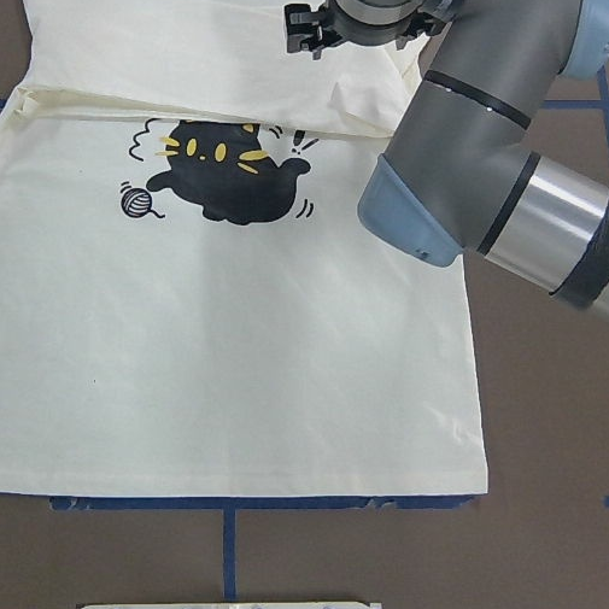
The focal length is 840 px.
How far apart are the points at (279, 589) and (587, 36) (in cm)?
52.2
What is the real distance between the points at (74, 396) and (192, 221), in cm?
20.3
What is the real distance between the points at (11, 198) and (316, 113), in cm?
32.5
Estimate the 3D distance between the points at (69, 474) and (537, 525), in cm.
42.2
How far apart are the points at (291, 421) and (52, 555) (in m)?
0.24
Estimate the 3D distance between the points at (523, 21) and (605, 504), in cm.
48.1
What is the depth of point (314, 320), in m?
0.81
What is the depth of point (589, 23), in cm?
50.7
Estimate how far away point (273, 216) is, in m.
0.85
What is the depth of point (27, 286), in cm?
82.5
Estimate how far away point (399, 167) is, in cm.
53.8
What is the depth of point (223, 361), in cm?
79.7
